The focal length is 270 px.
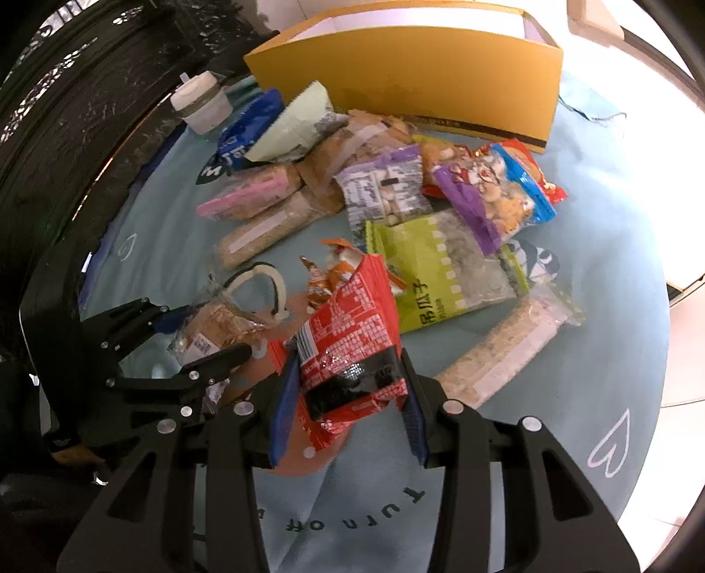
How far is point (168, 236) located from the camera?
29.3 cm

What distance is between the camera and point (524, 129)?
179mm

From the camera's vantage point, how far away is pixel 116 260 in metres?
0.308

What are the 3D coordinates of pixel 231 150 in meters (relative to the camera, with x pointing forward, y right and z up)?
(0.197, -0.102, 0.120)

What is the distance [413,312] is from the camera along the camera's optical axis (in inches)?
6.39

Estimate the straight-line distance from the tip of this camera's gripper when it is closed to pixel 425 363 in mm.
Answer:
56

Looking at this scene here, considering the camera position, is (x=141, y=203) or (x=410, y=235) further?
(x=141, y=203)

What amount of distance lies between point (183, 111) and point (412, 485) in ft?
1.685

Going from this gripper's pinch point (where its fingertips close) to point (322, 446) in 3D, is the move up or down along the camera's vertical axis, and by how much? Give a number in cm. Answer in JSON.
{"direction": "down", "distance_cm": 4.4}

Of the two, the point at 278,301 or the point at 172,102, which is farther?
the point at 172,102

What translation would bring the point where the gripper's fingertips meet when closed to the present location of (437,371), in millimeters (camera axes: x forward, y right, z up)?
(25, 53, -14)

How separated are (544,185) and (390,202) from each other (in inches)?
4.98

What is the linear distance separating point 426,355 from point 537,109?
0.742 feet

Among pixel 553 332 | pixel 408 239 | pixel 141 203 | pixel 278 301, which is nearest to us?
pixel 553 332

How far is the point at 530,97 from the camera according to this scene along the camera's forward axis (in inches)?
5.68

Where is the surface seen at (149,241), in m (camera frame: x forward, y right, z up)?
(0.303, -0.280, 0.065)

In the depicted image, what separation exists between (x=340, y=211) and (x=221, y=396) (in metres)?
0.180

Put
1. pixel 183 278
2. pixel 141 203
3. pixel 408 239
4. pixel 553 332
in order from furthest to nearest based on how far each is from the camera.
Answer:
pixel 141 203 > pixel 183 278 > pixel 408 239 > pixel 553 332

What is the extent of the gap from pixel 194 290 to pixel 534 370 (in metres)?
0.291

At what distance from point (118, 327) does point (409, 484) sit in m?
0.232

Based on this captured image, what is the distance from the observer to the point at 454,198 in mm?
162

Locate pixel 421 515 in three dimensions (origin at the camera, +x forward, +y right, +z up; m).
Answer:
(0.113, 0.043, -0.134)

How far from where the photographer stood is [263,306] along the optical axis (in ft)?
0.678

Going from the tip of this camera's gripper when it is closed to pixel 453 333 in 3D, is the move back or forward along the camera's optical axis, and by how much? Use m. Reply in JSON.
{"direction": "forward", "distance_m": 0.031}

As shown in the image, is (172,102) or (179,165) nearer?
(172,102)

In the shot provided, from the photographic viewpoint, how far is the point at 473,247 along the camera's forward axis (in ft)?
0.529

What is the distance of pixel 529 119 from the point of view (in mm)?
166
